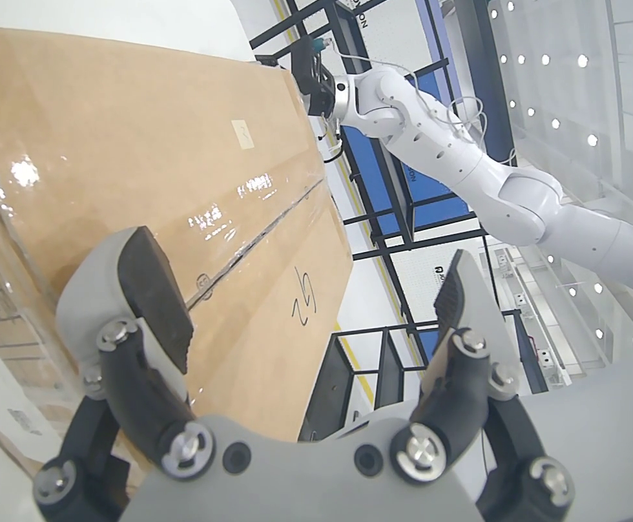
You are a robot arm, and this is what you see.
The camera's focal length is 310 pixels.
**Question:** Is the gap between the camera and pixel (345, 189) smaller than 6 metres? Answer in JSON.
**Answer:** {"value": true}

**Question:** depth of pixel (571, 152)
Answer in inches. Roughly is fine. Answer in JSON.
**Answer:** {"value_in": 173}

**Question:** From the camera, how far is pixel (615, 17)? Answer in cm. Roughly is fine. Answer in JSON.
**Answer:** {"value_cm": 313}

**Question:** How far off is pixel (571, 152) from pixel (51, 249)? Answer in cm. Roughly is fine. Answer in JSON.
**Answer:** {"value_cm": 596}

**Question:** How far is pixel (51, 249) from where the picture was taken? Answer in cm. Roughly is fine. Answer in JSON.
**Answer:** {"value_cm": 9}

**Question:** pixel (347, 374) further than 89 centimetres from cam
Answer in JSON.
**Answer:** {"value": true}

